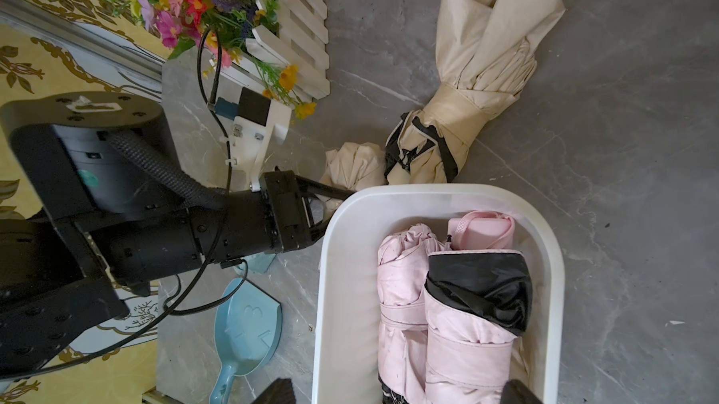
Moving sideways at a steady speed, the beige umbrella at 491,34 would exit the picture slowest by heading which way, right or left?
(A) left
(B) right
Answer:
(A) left
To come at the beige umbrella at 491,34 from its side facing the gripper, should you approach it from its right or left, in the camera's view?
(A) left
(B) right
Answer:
(A) left
